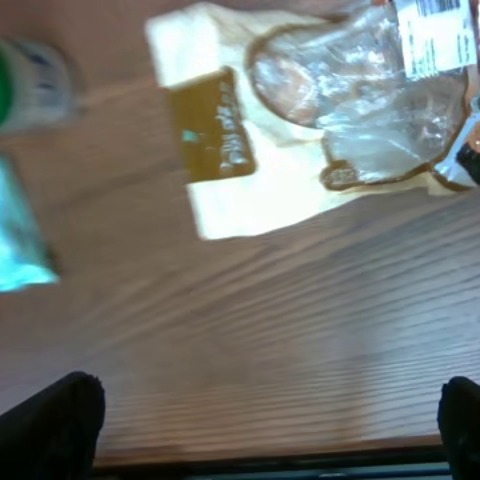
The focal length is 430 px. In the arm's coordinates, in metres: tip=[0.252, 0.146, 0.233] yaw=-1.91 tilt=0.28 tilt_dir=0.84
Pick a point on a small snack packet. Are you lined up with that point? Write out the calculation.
Small snack packet: pixel (334, 112)
Going straight down, the gripper lands at: (355, 195)
Gap right in the picture ≈ -0.017 m
Gap up in the picture ≈ 0.052 m
Picture right, in the arm's axes = (cos(yaw), sin(yaw)) = (cos(-1.91), sin(-1.91)) = (-0.333, -0.943)
Picture up, in the arm's axes = (-sin(yaw), cos(yaw)) = (0.943, -0.333)
Move = gap right · picture right + gap up · picture up = -0.017 · (-0.333, -0.943) + 0.052 · (0.943, -0.333) = (0.055, -0.001) m
New position = tip + move = (0.252, 0.146) + (0.055, -0.001) = (0.307, 0.145) m
Distance to move = √(0.055² + (-0.001)²) = 0.055 m
Lined up (within 0.02 m)? 0.055 ≥ 0.02, so no
